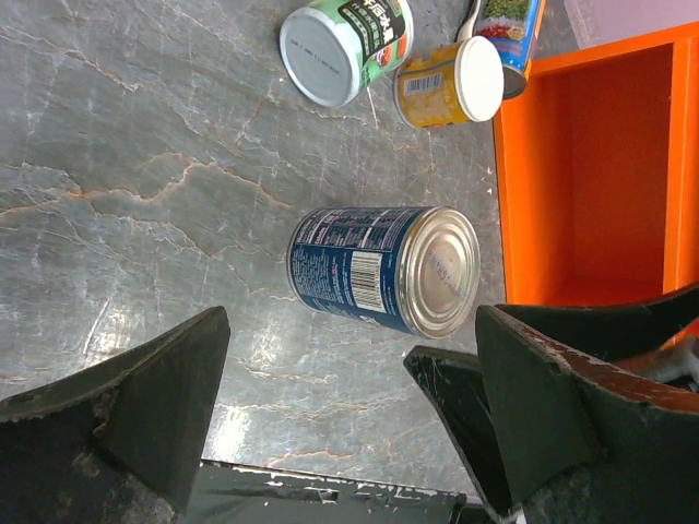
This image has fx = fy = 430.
Input: Sideways adjustment for the yellow white-lidded can seen at (448, 86)?
1: 3 in to the right
2: 3 in to the left
Output: 1
Input: Looking at this frame, how far are the fingertips from the blue-labelled tin seen at (510, 22)?
1: 29 in
2: 96 in
3: 53 in
4: 16 in
Output: 4
Input: I'd like the distance from the camera to the yellow white-lidded can seen at (448, 86).
1: 8 in
2: 13 in
Output: 2
